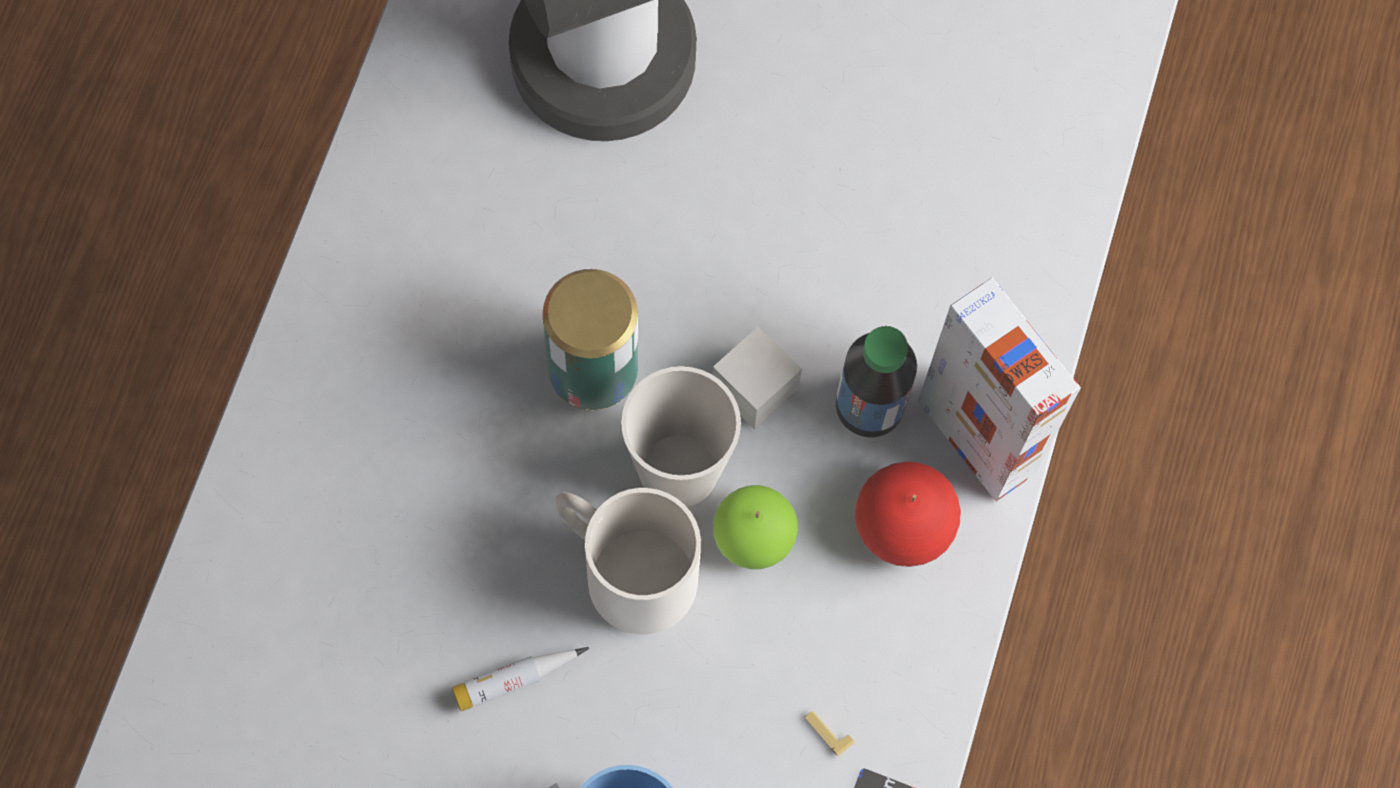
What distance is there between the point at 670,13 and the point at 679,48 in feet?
0.10

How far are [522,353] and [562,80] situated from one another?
0.21 m

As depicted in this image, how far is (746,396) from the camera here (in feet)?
5.71

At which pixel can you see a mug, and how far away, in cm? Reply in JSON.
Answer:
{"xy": [637, 557], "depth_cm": 174.1}

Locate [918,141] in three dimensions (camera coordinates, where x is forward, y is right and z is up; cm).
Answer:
(185.7, 16.7, 19.3)

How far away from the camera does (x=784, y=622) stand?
68.19 inches

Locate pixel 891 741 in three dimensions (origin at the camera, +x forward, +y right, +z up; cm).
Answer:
(170.6, 13.5, -24.4)

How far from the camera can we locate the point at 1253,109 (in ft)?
9.56

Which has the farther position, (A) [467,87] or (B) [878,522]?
(A) [467,87]

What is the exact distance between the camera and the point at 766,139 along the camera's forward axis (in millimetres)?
1854

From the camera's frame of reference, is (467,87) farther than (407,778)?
Yes

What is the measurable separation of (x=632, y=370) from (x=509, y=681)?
239mm

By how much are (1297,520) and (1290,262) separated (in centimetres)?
31.5

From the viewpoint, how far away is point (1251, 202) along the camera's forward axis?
287.3 cm

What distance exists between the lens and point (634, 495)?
166.0 centimetres

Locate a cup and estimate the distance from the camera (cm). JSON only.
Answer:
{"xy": [681, 431], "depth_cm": 176.5}

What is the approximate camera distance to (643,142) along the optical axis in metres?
1.85

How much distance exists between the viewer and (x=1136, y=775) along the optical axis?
2649 millimetres
